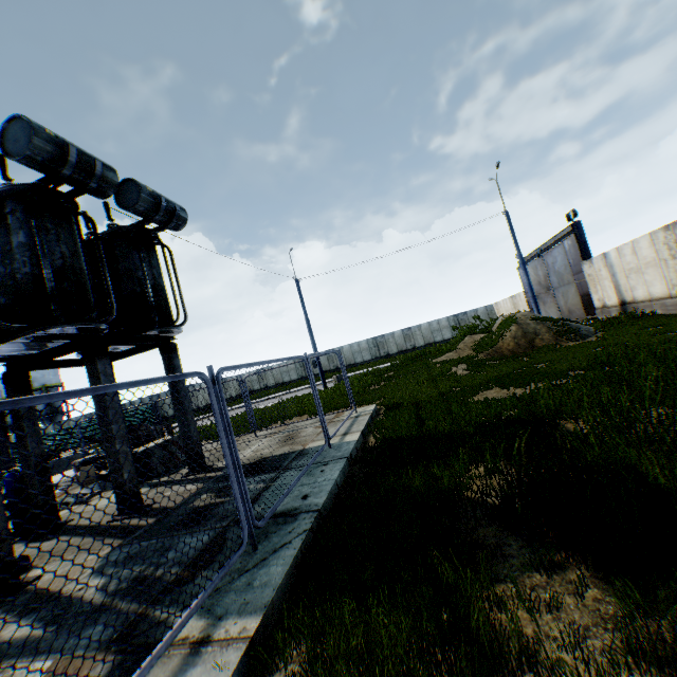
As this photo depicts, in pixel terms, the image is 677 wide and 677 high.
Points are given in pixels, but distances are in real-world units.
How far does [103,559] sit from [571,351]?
13924 millimetres

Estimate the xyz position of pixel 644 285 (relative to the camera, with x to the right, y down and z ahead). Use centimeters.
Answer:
(1424, -248, 1574)

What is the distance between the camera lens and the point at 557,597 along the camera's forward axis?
245 centimetres

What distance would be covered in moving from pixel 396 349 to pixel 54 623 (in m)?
43.5

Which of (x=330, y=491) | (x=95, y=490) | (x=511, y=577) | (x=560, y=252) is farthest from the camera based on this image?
(x=560, y=252)

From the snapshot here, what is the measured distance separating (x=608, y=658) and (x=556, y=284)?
2773cm

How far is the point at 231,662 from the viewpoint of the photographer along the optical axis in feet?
7.97

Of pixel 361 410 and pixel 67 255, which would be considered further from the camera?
pixel 361 410

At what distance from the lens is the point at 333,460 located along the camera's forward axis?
6.61 m

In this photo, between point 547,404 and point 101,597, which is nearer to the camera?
point 101,597

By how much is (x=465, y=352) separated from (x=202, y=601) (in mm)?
15172

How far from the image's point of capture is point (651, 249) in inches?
581

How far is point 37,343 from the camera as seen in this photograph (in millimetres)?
6812

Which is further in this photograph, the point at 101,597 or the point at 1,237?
the point at 1,237

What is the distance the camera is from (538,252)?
25.8 m

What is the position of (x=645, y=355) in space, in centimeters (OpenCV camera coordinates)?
(713, 40, 785)

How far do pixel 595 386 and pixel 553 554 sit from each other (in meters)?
4.84

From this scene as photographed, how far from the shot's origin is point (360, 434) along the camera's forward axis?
322 inches

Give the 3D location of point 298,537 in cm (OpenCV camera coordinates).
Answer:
(-46, 233, 396)

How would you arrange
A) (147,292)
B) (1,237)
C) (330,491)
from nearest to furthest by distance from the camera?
(330,491), (1,237), (147,292)

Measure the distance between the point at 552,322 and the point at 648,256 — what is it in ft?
16.5

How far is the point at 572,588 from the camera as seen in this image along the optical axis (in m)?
2.48

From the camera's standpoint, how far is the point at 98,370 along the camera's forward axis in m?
6.77
